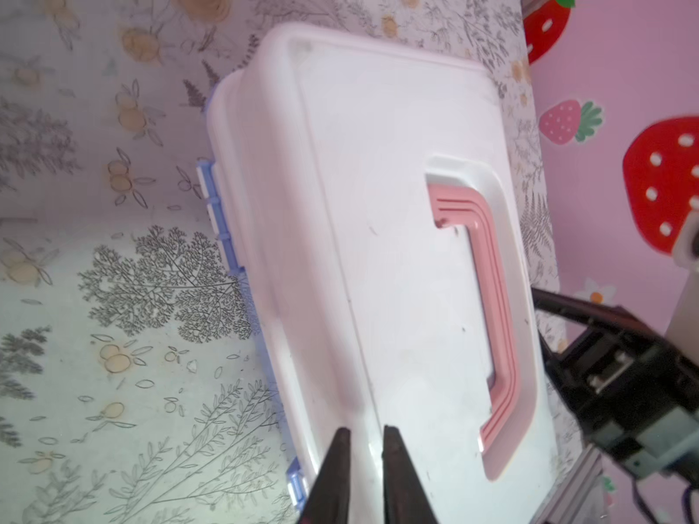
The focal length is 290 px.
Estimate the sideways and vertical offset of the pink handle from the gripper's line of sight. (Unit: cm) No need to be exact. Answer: 5 centimeters right; 5 centimeters up
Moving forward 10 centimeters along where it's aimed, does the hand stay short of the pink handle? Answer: no
